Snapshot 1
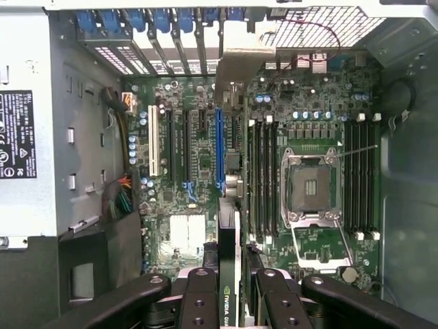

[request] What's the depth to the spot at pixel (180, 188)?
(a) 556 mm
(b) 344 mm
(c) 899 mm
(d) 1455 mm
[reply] b
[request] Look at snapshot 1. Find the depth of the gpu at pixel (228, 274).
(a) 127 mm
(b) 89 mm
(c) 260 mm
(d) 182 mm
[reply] a
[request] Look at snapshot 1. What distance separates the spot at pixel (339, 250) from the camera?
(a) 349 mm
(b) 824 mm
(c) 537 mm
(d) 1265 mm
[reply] a
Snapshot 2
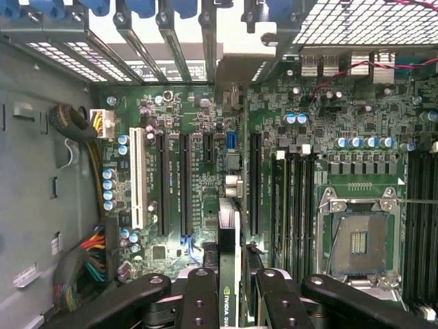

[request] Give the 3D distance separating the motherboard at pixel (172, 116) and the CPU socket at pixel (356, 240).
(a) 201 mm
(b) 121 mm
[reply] a
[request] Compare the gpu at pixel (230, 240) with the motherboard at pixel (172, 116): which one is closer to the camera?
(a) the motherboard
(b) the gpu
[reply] b
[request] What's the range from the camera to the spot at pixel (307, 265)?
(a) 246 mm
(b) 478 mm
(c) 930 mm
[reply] a
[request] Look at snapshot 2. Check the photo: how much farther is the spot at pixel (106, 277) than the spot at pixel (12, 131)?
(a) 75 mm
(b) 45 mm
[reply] a
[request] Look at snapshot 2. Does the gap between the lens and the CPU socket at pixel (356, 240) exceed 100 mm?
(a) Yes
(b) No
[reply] a
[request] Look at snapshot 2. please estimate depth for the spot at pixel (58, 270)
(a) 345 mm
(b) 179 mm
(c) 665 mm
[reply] b
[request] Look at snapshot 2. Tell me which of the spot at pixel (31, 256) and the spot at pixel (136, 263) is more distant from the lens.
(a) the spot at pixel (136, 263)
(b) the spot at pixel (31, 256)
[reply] a
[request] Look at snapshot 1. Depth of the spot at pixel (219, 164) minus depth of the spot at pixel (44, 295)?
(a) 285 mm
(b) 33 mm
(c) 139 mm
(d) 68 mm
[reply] c
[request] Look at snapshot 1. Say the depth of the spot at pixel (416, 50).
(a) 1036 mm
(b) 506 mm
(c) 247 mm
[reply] c
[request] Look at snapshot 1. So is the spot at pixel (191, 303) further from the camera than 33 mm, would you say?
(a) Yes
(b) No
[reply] a
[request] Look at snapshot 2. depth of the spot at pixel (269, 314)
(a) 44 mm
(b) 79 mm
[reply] b
